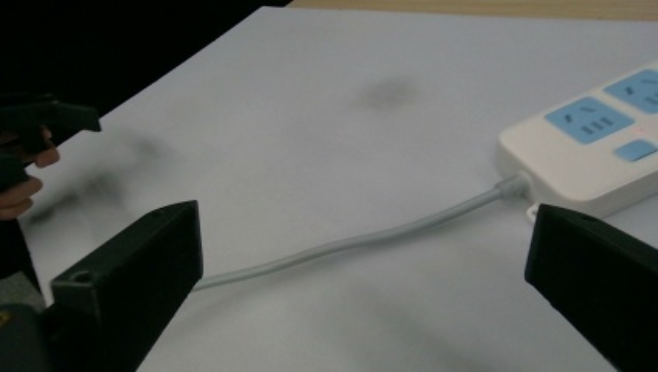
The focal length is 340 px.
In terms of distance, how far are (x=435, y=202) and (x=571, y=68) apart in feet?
0.571

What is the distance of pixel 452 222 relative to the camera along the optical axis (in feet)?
0.723

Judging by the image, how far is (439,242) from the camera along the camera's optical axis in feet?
0.703

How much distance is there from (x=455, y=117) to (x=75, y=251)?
14.91 inches

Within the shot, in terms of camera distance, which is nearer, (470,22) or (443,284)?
(443,284)

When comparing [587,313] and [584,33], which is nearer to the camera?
[587,313]

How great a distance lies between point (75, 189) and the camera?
0.409m

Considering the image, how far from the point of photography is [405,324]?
188 mm

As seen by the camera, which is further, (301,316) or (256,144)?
(256,144)

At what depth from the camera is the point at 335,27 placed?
0.473 metres

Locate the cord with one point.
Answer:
[349,245]

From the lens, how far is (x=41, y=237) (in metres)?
0.364

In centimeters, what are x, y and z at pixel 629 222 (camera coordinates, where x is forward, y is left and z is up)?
(18.7, -16.8, -2.1)

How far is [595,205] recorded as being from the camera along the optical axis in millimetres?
177

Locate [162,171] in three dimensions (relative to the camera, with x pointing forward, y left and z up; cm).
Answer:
(37.4, 18.5, 1.6)

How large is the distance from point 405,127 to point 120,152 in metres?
0.367

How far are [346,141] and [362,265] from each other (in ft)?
0.413

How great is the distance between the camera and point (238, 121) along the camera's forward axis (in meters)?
0.391
